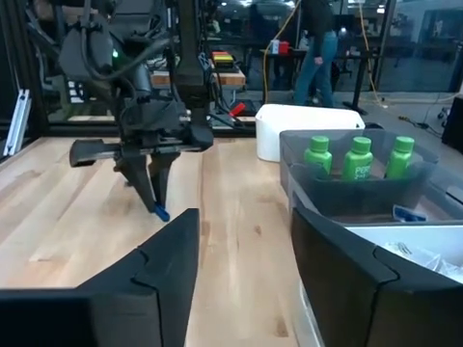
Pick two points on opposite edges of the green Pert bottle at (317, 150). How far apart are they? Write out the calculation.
Actual size ≈ 3.2 cm
Opposite edges: (309, 147), (331, 157)
Size in pixels = √((331 - 309)² + (157 - 147)²) = 24 px
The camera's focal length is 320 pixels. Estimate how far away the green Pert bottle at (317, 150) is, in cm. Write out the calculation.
Distance from the camera = focal length × actual size / size in pixels = 320 × 3.2 / 24 = 42.7 cm
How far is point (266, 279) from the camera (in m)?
0.323
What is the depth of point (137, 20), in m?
0.395
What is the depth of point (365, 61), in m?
4.159
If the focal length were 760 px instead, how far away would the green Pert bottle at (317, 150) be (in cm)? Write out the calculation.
Distance from the camera = focal length × actual size / size in pixels = 760 × 3.2 / 24 = 101.3 cm
